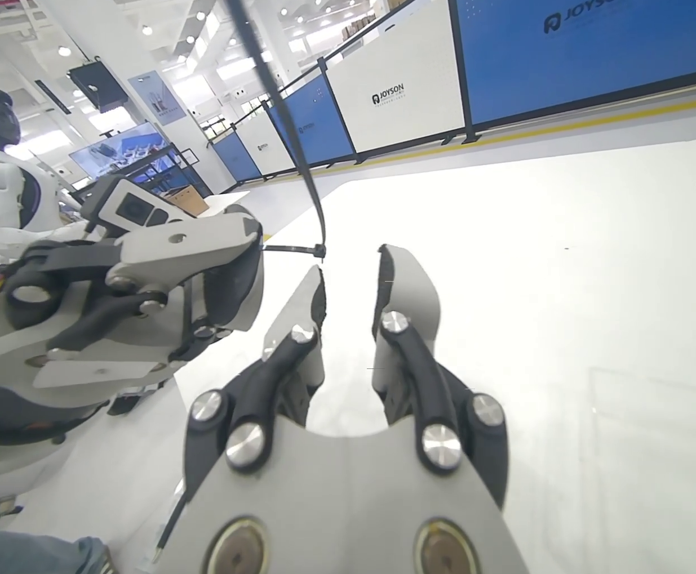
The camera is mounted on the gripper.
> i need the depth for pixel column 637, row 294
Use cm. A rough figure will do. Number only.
19
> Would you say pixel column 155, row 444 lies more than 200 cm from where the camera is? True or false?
False
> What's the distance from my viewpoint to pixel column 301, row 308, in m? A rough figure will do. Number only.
0.10
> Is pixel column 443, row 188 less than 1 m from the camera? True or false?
True
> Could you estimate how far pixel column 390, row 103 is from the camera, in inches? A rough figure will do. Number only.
87
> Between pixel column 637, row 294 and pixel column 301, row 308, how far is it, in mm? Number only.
263
